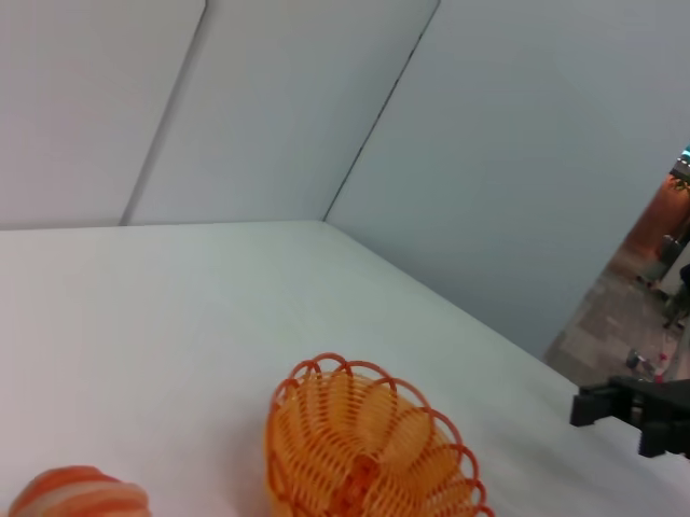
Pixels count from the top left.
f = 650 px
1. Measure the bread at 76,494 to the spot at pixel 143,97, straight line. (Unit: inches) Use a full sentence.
The real-world distance between the bread at 76,494 and the spot at pixel 143,97 is approximately 14.3 inches.
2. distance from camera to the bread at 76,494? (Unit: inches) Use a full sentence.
The z-distance from the camera to the bread at 76,494 is 9.7 inches.
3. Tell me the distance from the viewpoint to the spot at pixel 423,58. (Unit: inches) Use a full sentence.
The z-distance from the camera to the spot at pixel 423,58 is 34.6 inches.
